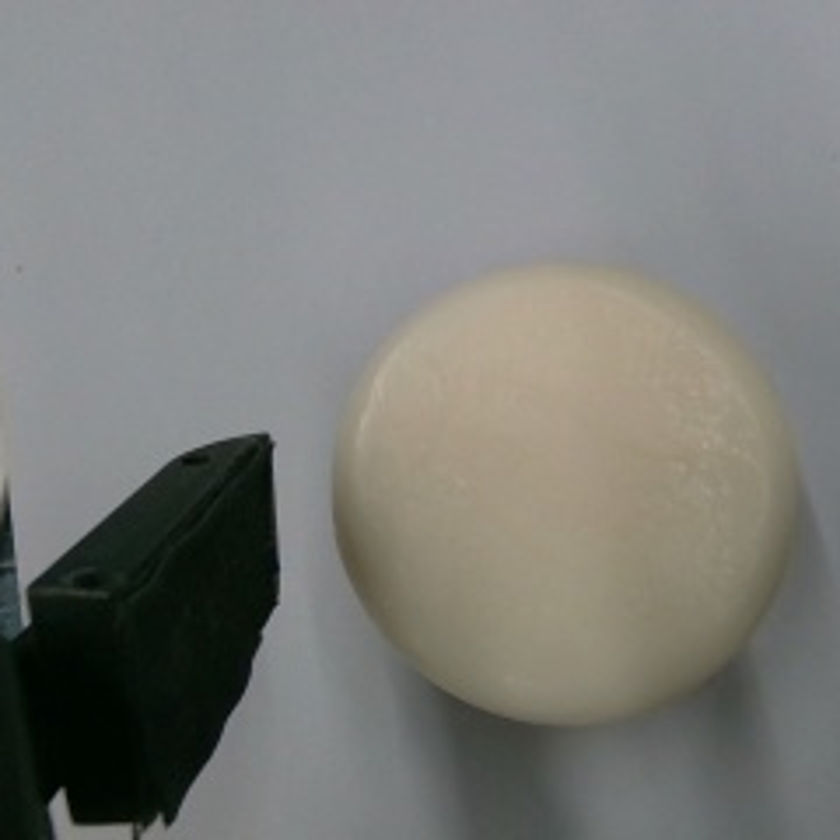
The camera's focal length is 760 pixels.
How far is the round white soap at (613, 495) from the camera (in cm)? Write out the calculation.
Actual size ≈ 6.3 cm
Edges: (337, 495), (796, 495)
Apparent size = 796 - 337 = 459 px
Depth = focal length × actual size / apparent size = 760 × 6.3 / 459 = 10.4 cm
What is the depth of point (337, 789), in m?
0.129
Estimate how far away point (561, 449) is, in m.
0.105
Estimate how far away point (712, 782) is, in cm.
12.5
